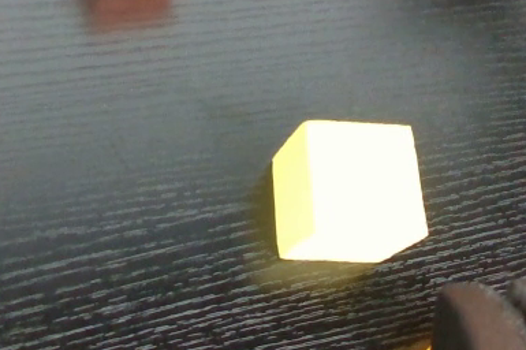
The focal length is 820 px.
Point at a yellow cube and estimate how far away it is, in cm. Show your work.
Location: (347, 185)
Edge pixels: (273, 191), (421, 191)
Size in the image = 421 - 273 = 148 px
Real size ≈ 4.9 cm
Depth = focal length · real size / size in the image = 820 · 4.9 / 148 = 27.1 cm
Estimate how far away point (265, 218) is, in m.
0.286
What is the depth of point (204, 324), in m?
0.266
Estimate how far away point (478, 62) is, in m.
0.331
